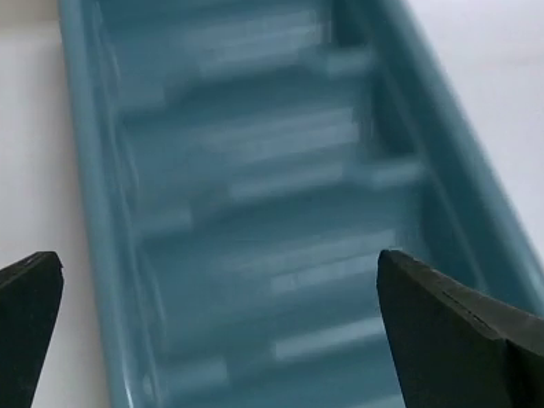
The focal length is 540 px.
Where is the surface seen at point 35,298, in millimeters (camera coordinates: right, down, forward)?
(-59, 24, 130)

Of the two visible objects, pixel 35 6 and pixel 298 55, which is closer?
pixel 298 55

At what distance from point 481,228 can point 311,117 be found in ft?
0.589

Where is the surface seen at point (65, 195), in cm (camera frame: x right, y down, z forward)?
(-18.7, -0.8, 47.5)

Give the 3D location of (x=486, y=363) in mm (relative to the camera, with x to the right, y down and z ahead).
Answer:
(34, 26, 88)

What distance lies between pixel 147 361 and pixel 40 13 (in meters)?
0.394

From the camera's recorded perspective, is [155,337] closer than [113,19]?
Yes

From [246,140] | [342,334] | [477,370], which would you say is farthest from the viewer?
[246,140]

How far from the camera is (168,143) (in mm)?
477

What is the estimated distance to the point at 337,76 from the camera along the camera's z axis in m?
0.486

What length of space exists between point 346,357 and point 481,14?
43.2 centimetres

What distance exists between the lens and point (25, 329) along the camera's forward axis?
0.124m

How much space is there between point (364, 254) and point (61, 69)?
354 mm

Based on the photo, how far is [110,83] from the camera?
0.483 metres

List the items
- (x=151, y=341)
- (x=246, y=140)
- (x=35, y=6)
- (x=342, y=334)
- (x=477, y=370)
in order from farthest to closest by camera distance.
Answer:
(x=35, y=6) > (x=246, y=140) > (x=151, y=341) > (x=342, y=334) > (x=477, y=370)

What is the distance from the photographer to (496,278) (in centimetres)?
39.3

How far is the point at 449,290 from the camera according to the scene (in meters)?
0.111

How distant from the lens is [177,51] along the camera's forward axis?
20.67 inches

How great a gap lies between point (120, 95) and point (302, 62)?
0.165 m

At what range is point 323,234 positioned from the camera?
44.5cm

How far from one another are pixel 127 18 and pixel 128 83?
0.062 metres

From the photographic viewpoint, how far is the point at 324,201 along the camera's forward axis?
425mm

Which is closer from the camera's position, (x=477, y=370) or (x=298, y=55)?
(x=477, y=370)
